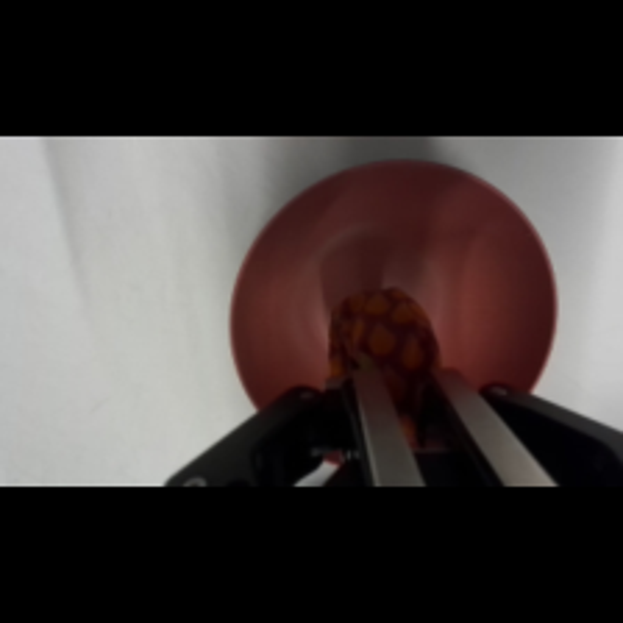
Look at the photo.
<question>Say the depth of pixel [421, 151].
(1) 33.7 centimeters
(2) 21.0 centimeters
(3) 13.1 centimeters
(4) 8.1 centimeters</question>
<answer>(2) 21.0 centimeters</answer>
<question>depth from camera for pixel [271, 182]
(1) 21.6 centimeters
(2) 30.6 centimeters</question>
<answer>(1) 21.6 centimeters</answer>
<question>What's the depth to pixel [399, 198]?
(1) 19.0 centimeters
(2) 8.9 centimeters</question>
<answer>(1) 19.0 centimeters</answer>
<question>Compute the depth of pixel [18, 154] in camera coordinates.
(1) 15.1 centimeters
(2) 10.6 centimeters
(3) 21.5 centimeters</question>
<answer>(3) 21.5 centimeters</answer>
